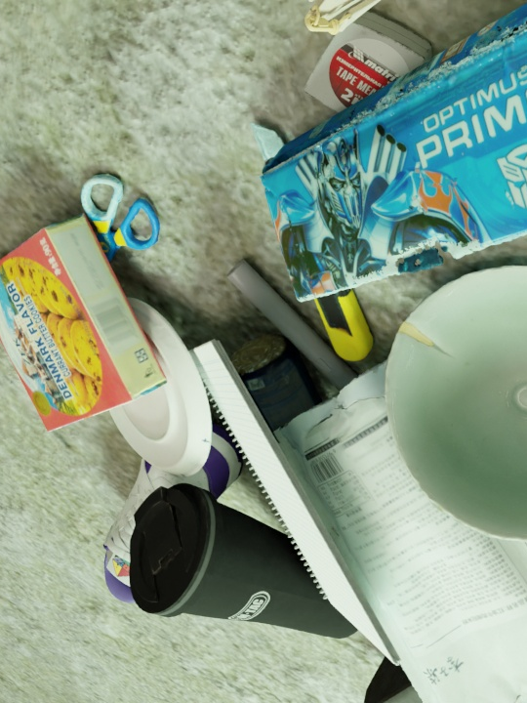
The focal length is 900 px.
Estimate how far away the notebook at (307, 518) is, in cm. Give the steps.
Opposite edges: (204, 342), (387, 658)
True size across the line of sight: about 27.0 cm
Apparent size = sqrt((387 - 204)^2 + (658 - 342)^2) = 365 px
Distance from the camera = focal length * true size / apparent size = 900 * 27.0 / 365 = 66.6 cm
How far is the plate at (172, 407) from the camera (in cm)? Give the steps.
Opposite edges: (129, 298), (192, 474)
True size across the line of sight: about 15.3 cm
Apparent size = sqrt((192 - 129)^2 + (474 - 298)^2) = 187 px
Distance from the camera = focal length * true size / apparent size = 900 * 15.3 / 187 = 73.6 cm
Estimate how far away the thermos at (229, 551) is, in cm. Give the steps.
Opposite edges: (132, 597), (352, 624)
True size across the line of sight: about 19.1 cm
Apparent size = sqrt((352 - 132)^2 + (624 - 597)^2) = 222 px
Distance from the camera = focal length * true size / apparent size = 900 * 19.1 / 222 = 77.4 cm
